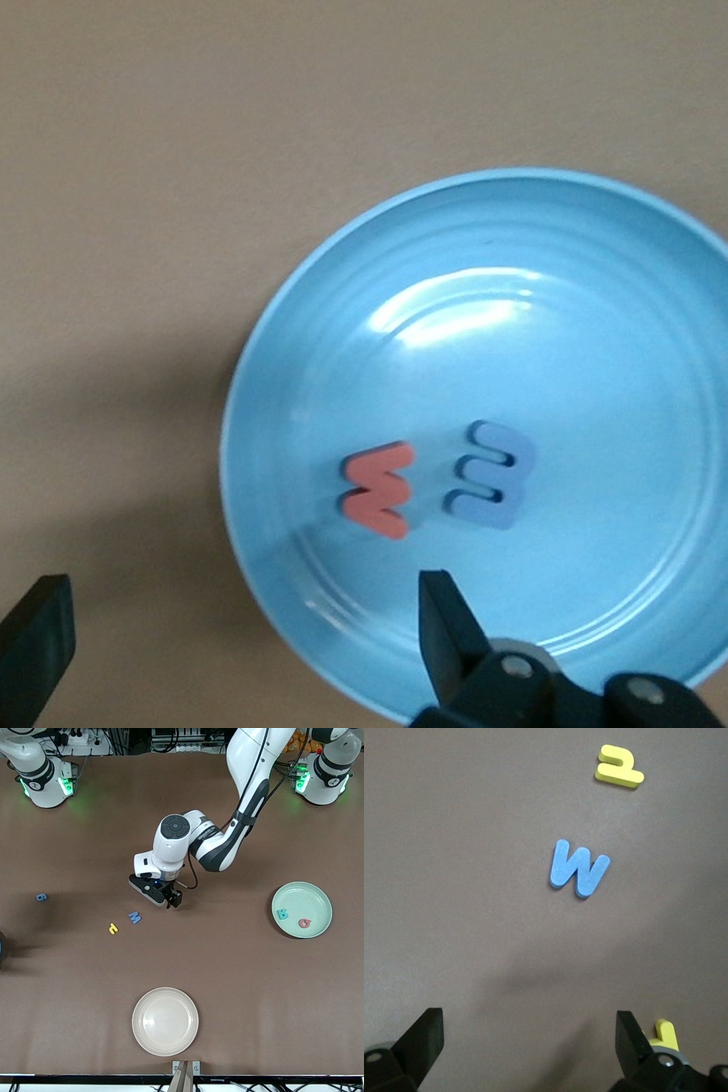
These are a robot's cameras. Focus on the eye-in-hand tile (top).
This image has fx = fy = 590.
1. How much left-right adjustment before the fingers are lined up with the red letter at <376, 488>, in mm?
right: 45mm
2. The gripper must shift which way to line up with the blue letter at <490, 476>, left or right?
right
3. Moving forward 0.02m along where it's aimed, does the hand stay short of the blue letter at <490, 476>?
yes
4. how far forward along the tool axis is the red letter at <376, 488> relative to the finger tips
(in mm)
roughly 50mm
